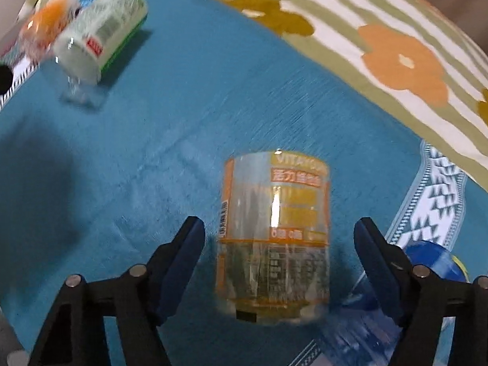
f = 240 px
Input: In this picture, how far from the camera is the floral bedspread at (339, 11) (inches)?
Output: 22.5in
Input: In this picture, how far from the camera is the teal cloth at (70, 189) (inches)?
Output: 5.5in
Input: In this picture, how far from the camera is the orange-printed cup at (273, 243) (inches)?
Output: 3.9in
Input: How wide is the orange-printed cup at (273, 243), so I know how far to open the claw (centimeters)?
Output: 5.3cm
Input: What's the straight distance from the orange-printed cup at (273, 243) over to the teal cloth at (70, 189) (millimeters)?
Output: 166mm
